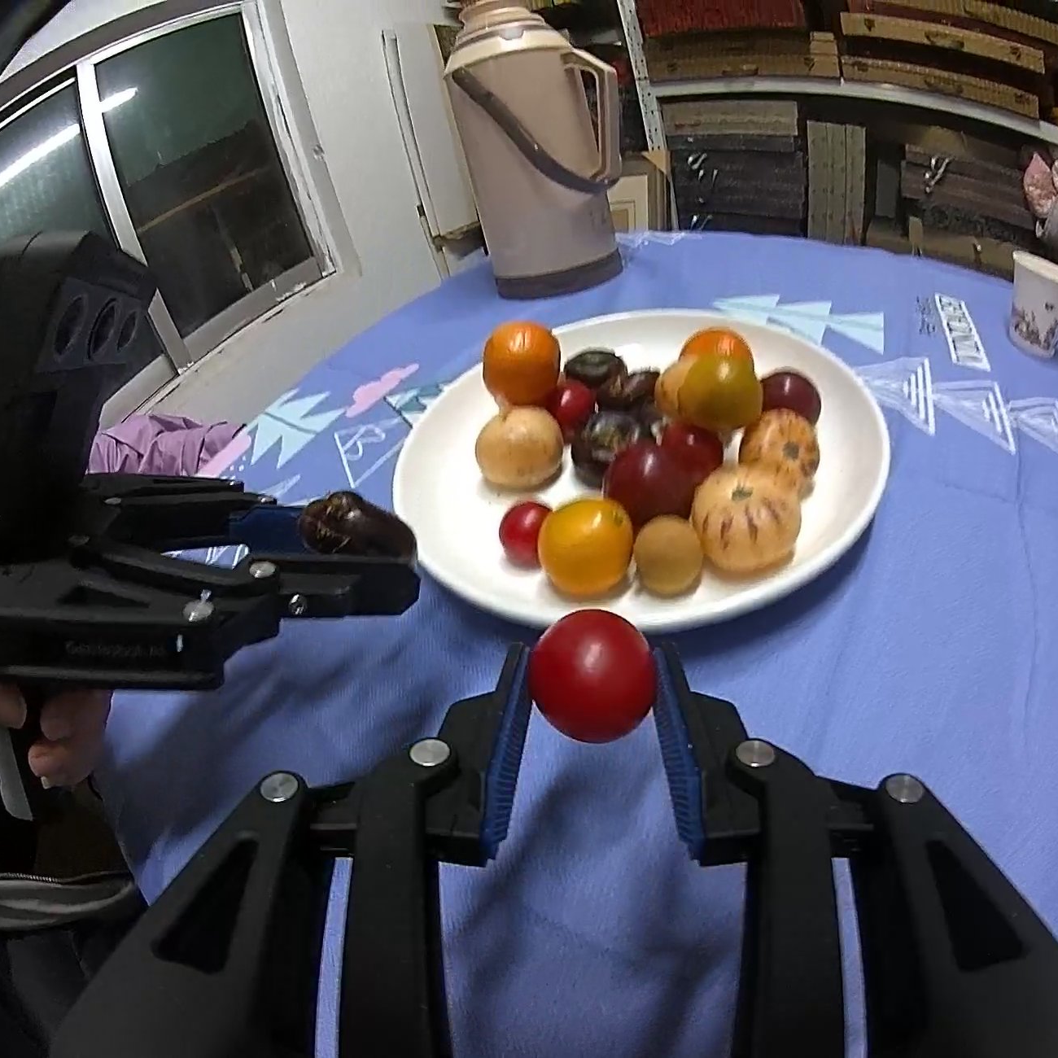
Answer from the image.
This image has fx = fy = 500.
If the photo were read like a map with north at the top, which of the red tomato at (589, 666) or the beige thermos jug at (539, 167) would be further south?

The red tomato

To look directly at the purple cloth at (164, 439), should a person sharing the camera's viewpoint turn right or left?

Left

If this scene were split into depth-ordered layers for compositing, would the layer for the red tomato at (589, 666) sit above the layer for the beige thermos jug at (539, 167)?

Yes

